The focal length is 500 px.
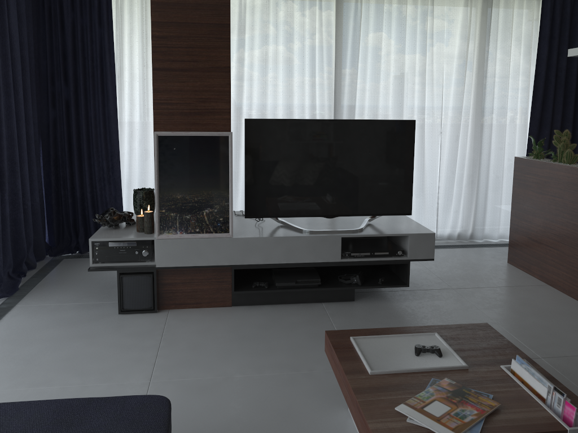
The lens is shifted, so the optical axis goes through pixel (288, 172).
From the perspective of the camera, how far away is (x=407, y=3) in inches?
191

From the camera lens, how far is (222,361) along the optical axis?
2.70 metres

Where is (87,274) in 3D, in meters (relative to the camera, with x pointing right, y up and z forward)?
(-1.64, -0.84, 4.06)

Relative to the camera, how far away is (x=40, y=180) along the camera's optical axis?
4408mm

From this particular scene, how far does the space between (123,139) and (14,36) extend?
1242 mm

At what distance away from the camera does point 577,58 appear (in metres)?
5.02

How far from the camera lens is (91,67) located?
4.44 metres

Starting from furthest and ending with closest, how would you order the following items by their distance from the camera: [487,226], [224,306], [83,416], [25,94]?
1. [487,226]
2. [25,94]
3. [224,306]
4. [83,416]

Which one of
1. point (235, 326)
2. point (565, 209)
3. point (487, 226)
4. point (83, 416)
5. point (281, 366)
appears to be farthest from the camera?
point (487, 226)

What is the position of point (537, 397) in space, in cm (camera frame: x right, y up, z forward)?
(90, -82, 181)

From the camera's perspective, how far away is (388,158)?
361cm

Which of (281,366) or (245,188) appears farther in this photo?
(245,188)

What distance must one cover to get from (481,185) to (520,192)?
0.87m

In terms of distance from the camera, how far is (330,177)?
357 cm

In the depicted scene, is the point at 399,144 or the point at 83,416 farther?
the point at 399,144

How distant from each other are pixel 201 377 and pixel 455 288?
217 cm

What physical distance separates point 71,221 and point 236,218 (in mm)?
1710

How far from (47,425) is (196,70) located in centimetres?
216

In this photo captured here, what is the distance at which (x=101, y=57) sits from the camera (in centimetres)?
448

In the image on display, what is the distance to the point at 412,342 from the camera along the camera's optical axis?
7.20ft

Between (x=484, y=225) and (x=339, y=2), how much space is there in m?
2.71

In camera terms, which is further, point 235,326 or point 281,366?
point 235,326

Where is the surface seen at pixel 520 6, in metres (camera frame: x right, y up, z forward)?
(2.31, 1.65, 4.96)
